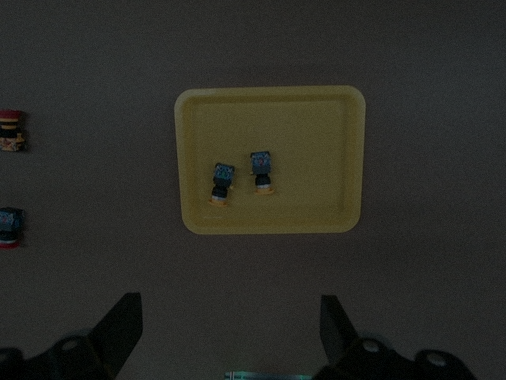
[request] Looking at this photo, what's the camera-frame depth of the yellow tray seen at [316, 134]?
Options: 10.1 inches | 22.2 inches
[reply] 22.2 inches
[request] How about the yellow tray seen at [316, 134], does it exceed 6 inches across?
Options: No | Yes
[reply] Yes
